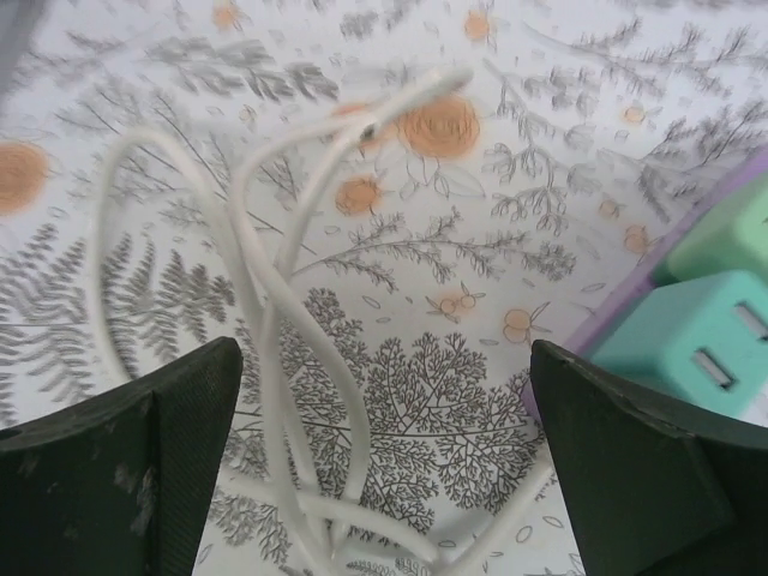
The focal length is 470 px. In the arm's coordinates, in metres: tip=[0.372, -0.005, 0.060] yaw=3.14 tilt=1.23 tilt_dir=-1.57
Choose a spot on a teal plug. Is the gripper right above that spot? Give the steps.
Teal plug: pixel (691, 342)
Where the gripper would land: (384, 376)
Error right in the picture ≈ 0.079 m
Error up in the picture ≈ -0.005 m (measured in the arm's xy plane; from this camera angle, the point appears above the landing spot)
Picture right, in the arm's axes = (cos(yaw), sin(yaw)) = (cos(3.14), sin(3.14)) = (-1.000, 0.002)
Picture up, in the arm's axes = (-sin(yaw), cos(yaw)) = (-0.002, -1.000)
Move = error right × picture right + error up × picture up = 0.079 × (-1.000, 0.002) + (-0.005) × (-0.002, -1.000) = (-0.079, 0.005) m
Goal = tip + move = (0.372, -0.005) + (-0.079, 0.005) = (0.293, 0.000) m
Distance to move = √((-0.079)² + 0.005²) = 0.079 m
Lined up (within 0.02 m)? 0.079 ≥ 0.02, so no
